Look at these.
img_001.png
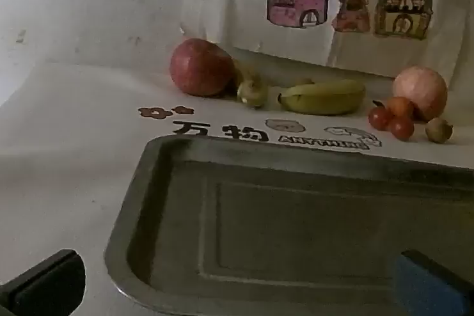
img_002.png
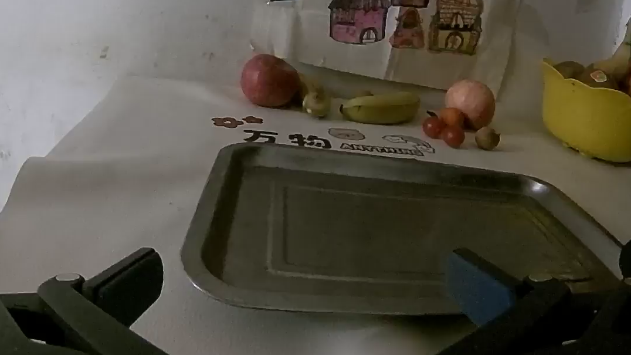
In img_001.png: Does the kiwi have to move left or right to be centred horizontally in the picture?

left

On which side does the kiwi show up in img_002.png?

right

